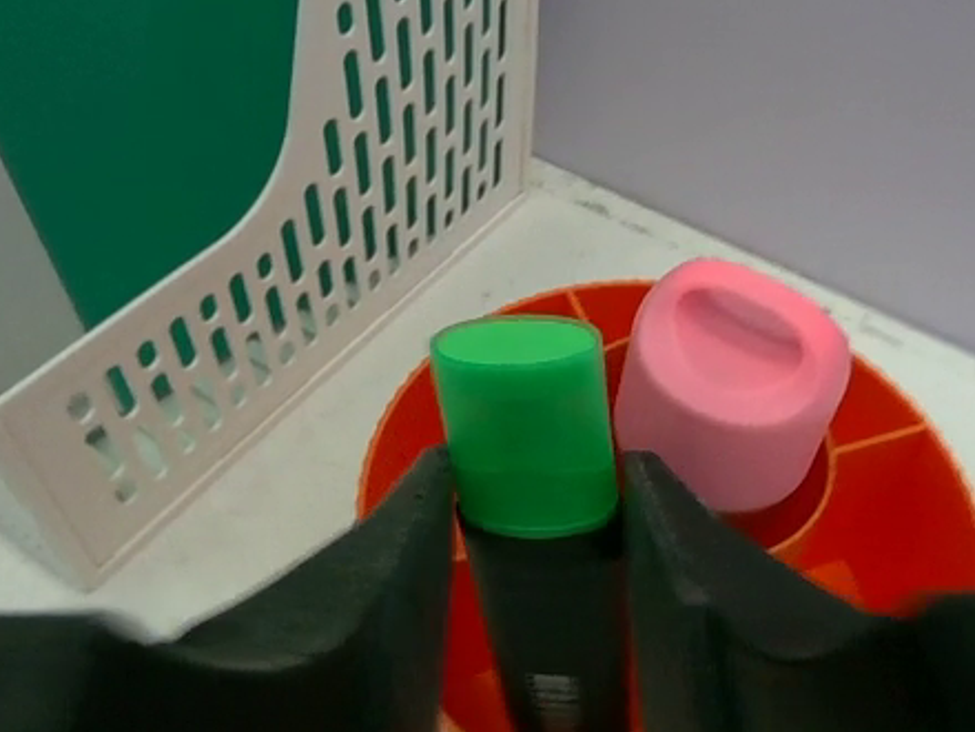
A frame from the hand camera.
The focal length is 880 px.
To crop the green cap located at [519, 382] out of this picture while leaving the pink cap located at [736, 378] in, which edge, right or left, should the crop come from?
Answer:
left
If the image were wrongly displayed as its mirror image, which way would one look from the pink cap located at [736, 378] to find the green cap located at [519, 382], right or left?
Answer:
right
